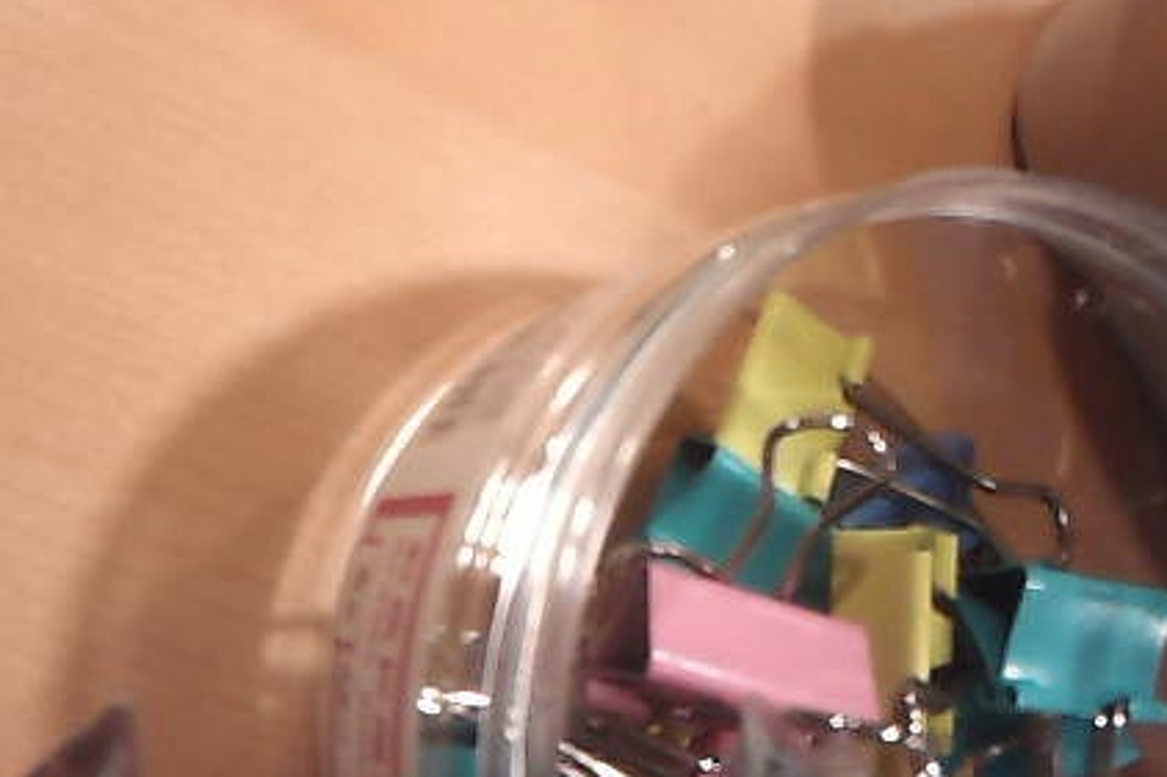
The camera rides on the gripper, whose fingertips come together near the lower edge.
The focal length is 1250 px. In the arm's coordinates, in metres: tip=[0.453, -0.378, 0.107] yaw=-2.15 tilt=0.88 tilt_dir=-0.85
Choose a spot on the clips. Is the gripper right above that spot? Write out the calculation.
Clips: at (833, 623)
Spot straight below the gripper: (431, 754)
Error right in the picture ~ 0.044 m
Error up in the picture ~ 0.012 m
Picture right, in the arm's axes = (cos(yaw), sin(yaw)) = (cos(-2.15), sin(-2.15)) = (-0.547, -0.837)
Picture up, in the arm's axes = (-sin(yaw), cos(yaw)) = (0.837, -0.547)
Move = error right * picture right + error up * picture up = 0.044 * (-0.547, -0.837) + 0.012 * (0.837, -0.547) = (-0.014, -0.043) m
Target = tip + move = (0.453, -0.378) + (-0.014, -0.043) = (0.439, -0.421) m
Distance to move = sqrt((-0.014)**2 + (-0.043)**2) = 0.045 m
Lined up (within 0.02 m)? 0.045 >= 0.02, so no
